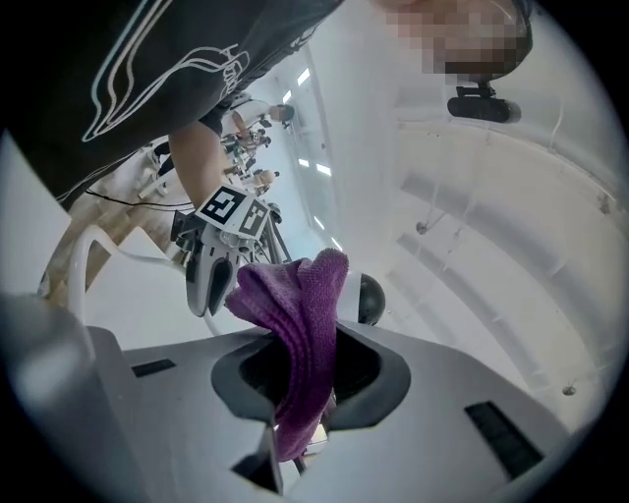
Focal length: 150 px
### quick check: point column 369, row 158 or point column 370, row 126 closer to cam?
point column 370, row 126

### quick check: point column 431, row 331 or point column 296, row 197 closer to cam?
point column 431, row 331

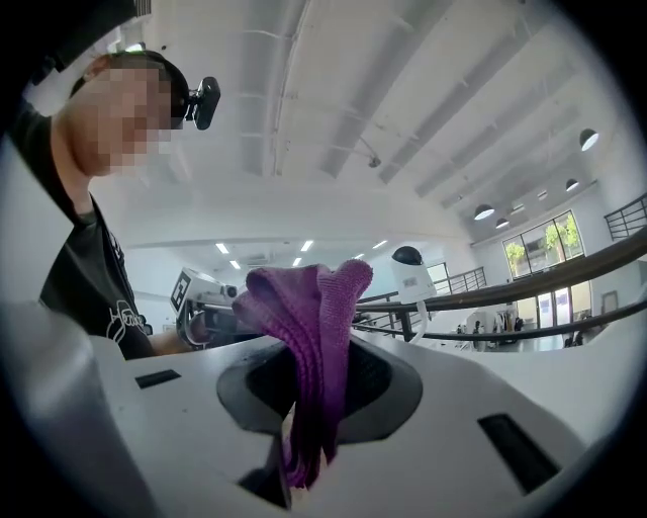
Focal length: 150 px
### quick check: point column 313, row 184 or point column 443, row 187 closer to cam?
point column 313, row 184

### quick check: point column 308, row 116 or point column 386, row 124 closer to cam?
point column 308, row 116

